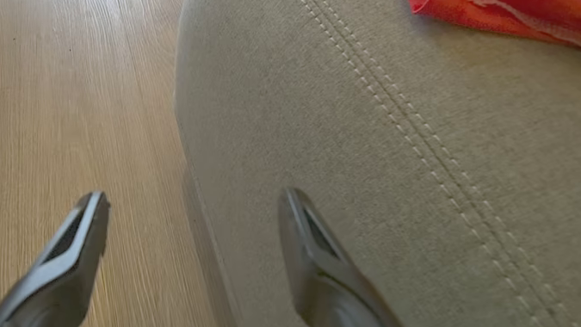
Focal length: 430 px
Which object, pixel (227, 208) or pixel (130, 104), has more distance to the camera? pixel (130, 104)
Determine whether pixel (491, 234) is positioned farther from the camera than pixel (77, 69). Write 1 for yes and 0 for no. 0
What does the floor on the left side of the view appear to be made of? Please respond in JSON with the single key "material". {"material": "wood or wood-look laminate"}
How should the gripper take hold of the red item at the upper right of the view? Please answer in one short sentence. It should pinch a loose fold gently and lift slowly, so as not to snag the material.
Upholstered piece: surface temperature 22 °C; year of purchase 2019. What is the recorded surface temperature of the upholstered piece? It is 22 °C.
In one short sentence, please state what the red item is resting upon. The red item is resting on the stitched, greyish-beige upholstered surface.
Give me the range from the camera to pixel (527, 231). 16.3 cm
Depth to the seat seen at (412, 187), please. 18.1 cm
